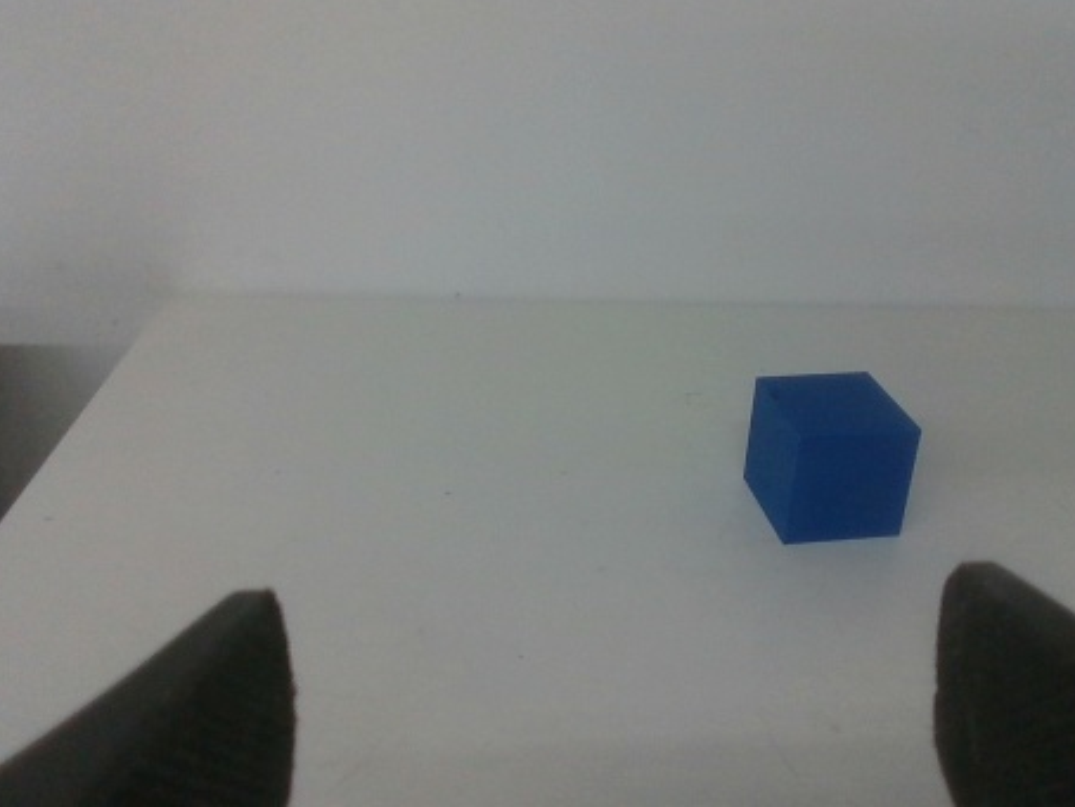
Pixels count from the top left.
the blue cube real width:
2.9 inches
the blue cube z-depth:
16.6 inches
